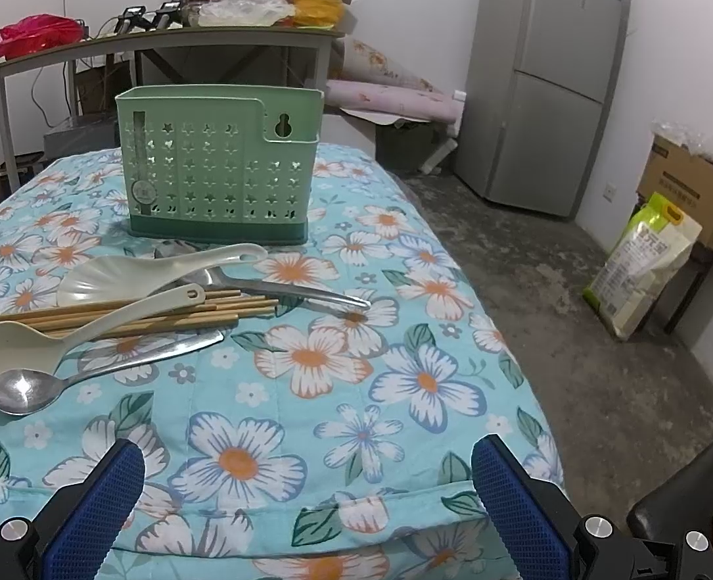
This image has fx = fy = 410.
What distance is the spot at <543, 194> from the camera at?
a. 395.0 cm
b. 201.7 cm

b. 201.7 cm

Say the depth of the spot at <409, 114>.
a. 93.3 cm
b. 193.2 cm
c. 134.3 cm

b. 193.2 cm

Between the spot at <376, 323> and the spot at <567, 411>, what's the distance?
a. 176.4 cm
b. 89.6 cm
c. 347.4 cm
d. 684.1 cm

b. 89.6 cm

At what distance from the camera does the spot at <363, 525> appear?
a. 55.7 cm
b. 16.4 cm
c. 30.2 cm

b. 16.4 cm

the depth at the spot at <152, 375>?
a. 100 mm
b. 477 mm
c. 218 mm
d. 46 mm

c. 218 mm

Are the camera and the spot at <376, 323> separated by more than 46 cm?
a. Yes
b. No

b. No

